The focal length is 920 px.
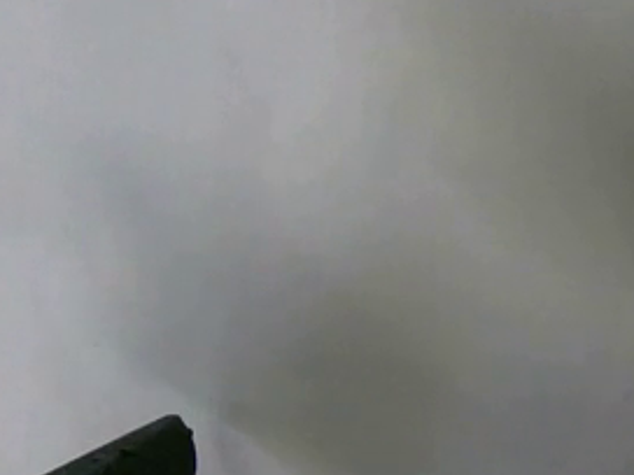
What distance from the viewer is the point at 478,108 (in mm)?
136

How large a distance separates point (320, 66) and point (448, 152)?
0.02 metres

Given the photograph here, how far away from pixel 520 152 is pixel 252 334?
0.179 ft

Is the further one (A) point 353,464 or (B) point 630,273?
(A) point 353,464

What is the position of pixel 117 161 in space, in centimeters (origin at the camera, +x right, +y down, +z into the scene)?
(-3.0, -1.1, 15.0)

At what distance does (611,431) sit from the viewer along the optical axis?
0.15 metres

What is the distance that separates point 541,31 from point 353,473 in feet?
0.28

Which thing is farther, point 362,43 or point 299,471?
point 299,471

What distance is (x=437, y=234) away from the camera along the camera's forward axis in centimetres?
14.5

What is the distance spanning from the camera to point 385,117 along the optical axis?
5.50 inches

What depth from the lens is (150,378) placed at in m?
0.17

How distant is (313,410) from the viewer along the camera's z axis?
0.530 feet

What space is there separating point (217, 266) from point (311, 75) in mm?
35

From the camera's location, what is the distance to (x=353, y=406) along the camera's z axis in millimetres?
160

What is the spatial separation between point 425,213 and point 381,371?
30 mm

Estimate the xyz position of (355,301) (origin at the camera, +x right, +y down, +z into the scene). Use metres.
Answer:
(0.007, 0.011, 0.152)

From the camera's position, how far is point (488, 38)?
0.13 m

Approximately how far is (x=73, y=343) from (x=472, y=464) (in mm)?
72

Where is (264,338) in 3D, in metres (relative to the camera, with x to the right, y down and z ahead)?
(-0.008, 0.017, 0.158)

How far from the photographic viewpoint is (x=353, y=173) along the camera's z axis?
5.66 inches
